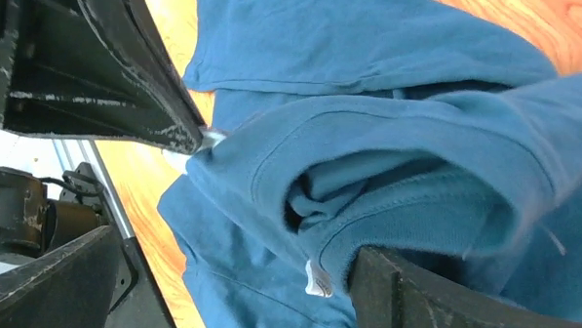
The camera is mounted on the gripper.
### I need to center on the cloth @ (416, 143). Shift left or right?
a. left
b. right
b. right

